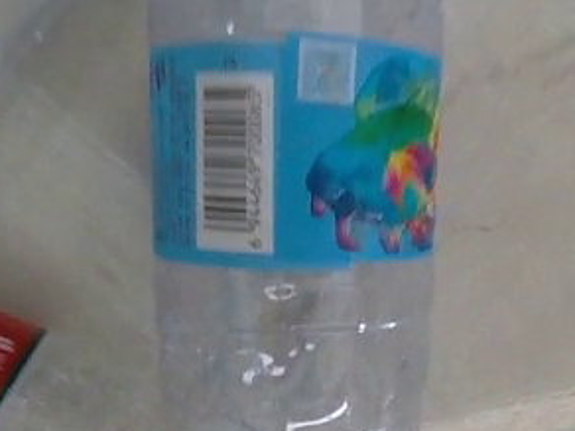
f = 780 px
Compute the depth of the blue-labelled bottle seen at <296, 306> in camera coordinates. roughly 17.0 cm
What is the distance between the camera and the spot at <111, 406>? roughly 18.7 cm
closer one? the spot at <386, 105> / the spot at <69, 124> the spot at <386, 105>
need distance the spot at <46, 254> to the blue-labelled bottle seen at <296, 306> roughly 9.0 cm
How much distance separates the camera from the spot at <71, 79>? roughly 22.6 cm
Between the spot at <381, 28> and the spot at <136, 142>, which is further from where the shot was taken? the spot at <136, 142>
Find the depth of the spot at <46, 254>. roughly 22.8 cm
